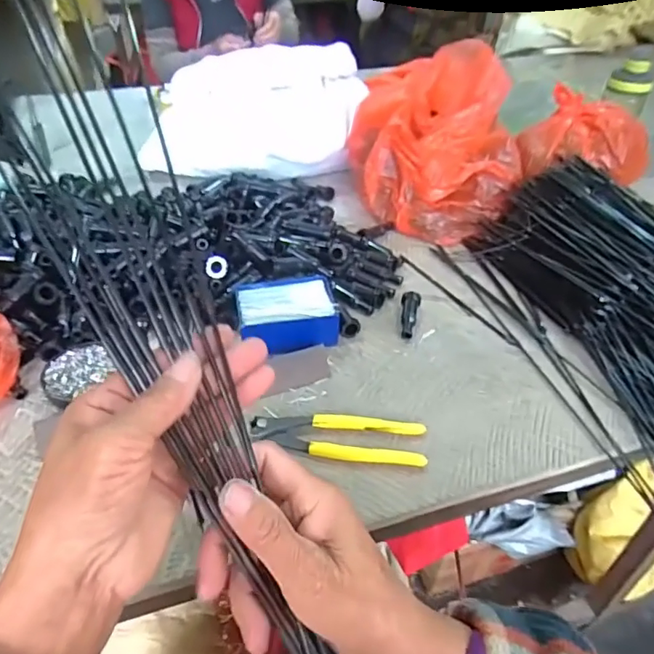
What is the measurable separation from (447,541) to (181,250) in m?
0.634

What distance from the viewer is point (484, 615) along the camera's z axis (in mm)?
267

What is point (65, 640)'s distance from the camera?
198 mm

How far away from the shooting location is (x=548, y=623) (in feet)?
0.914

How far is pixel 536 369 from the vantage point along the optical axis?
1.884 feet

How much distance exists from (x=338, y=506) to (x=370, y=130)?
0.739 meters

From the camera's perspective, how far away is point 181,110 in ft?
2.947

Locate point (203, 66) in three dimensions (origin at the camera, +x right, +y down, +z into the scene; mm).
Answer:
(-204, -429, 856)

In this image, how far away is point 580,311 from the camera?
2.031ft

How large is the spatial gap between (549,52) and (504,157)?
1.281 meters

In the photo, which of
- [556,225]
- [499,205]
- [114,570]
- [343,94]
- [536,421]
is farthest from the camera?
[343,94]

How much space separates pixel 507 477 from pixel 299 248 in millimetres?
369

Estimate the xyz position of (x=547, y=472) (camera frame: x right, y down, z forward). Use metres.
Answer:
(0.202, 0.133, 0.476)

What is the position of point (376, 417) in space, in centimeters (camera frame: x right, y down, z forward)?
(4.8, 8.7, 50.2)

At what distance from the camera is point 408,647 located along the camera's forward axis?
0.775 ft

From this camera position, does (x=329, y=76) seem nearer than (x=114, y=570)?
No

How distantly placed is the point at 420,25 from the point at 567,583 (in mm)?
2318

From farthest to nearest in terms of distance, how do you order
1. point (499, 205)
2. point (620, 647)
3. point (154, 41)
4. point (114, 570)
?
point (154, 41) > point (620, 647) > point (499, 205) > point (114, 570)

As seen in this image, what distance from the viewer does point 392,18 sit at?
243.9cm

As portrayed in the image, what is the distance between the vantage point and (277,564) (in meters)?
0.231

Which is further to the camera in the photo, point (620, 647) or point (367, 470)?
point (620, 647)

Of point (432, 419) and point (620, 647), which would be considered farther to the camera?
point (620, 647)

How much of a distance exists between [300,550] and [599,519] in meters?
1.036
